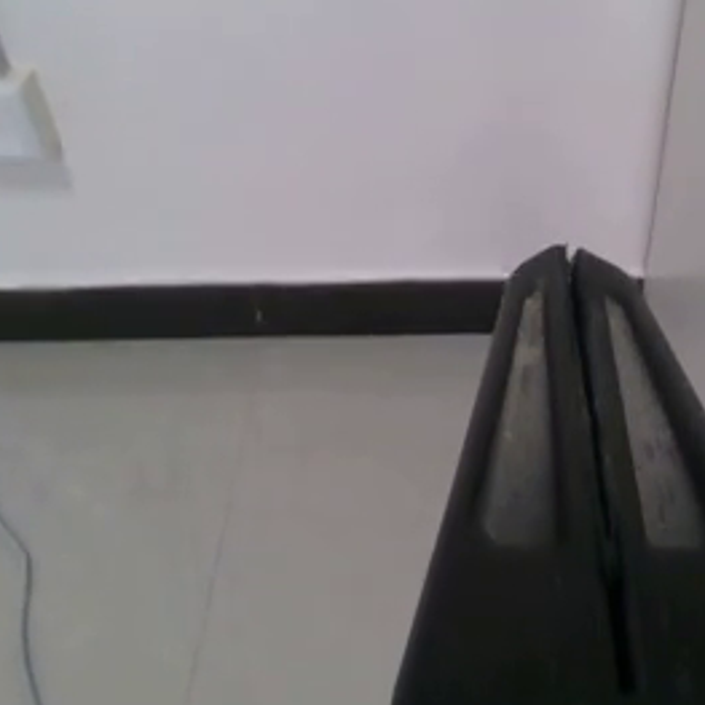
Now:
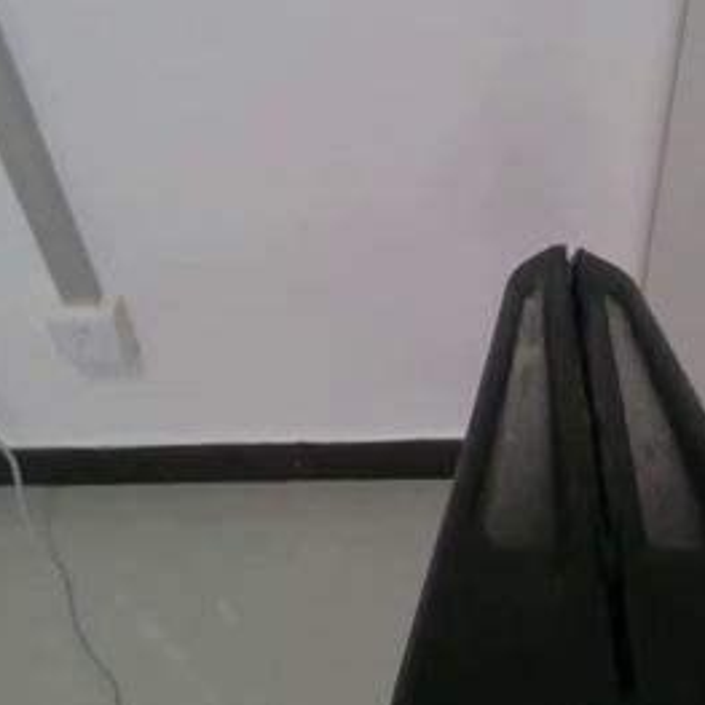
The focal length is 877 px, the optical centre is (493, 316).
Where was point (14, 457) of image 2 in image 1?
out of view
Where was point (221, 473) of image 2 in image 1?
[169, 325]
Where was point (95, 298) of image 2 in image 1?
out of view
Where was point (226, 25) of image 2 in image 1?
out of view
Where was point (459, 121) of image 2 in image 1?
out of view
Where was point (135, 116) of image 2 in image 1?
out of view
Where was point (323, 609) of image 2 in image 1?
[288, 474]
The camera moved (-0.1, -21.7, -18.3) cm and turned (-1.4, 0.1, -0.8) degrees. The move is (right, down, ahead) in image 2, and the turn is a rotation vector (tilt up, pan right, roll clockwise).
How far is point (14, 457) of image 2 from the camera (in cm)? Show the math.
Same point in image 1: out of view, so can't triangulate
Estimated depth ≈ 107.4 cm
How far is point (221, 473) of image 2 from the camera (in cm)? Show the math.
Same point in image 1: (169, 325)
Lens distortion: small
Without the rotation = (169, 325) rotated by (1.4, -0.1, 0.8) degrees = (167, 299)
Shift in y = 299 - 473 = -174 px
Pixels from centre = 299 - 316 = -17 px
Depth = (focal length × move down - pixels from centre × move ahead) / shift = (877 × (-21.7) - (-17) × (-18.3)) / (-174) = (-19030.9 - 311.1) / (-174) = -19342 / (-174) = 111.2 cm
